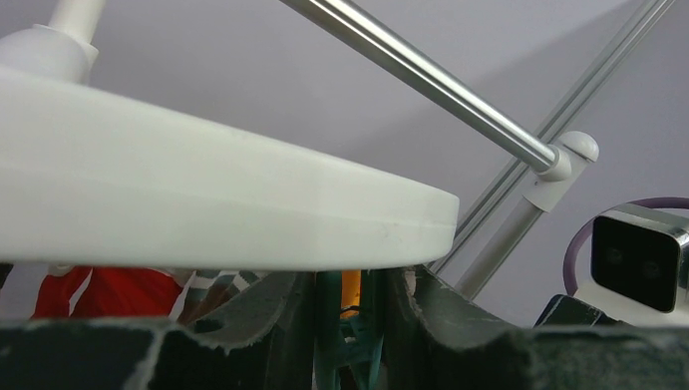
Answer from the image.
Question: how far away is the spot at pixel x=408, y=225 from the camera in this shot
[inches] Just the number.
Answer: 3.9

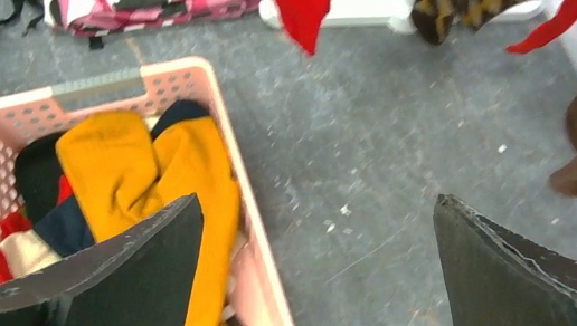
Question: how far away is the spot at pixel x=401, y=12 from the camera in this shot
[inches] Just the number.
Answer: 23.3

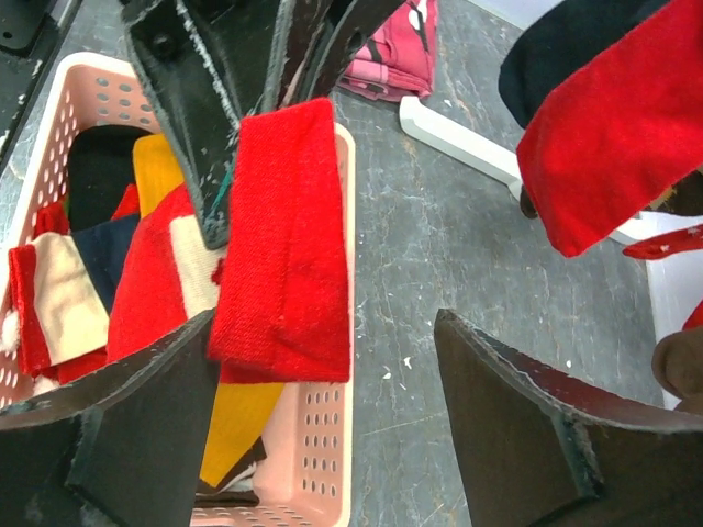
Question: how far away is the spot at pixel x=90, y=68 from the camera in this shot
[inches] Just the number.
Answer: 12.0

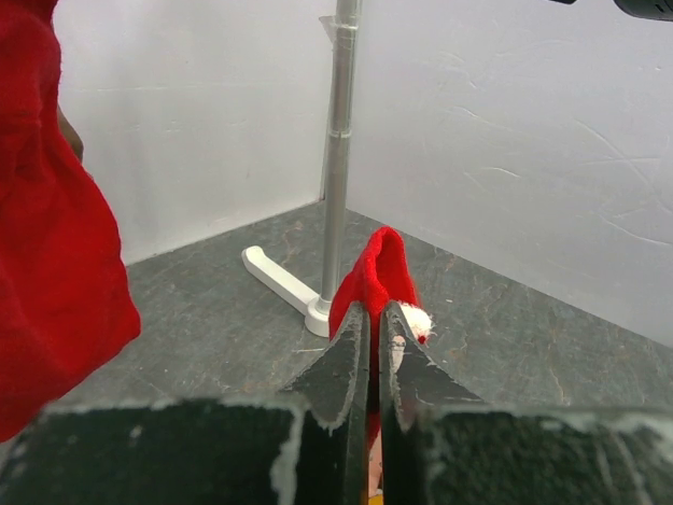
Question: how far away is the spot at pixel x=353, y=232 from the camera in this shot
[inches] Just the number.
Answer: 34.7

